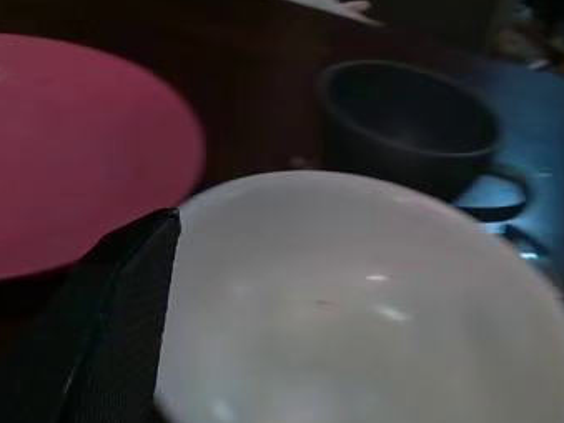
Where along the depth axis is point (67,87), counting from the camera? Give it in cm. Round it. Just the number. 37
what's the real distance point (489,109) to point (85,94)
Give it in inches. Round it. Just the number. 8
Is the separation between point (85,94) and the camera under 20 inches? yes
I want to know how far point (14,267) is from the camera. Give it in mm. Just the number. 242
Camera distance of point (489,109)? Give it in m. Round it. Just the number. 0.32
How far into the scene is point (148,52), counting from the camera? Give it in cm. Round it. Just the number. 45
